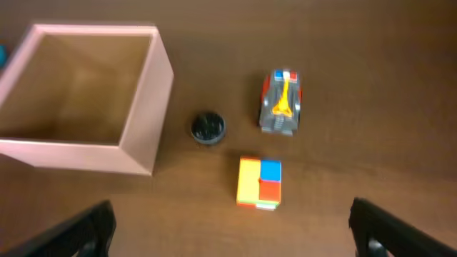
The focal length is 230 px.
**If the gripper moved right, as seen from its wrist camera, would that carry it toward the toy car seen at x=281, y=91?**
yes

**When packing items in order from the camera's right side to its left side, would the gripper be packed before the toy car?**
no

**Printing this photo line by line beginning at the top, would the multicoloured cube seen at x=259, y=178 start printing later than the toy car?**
yes

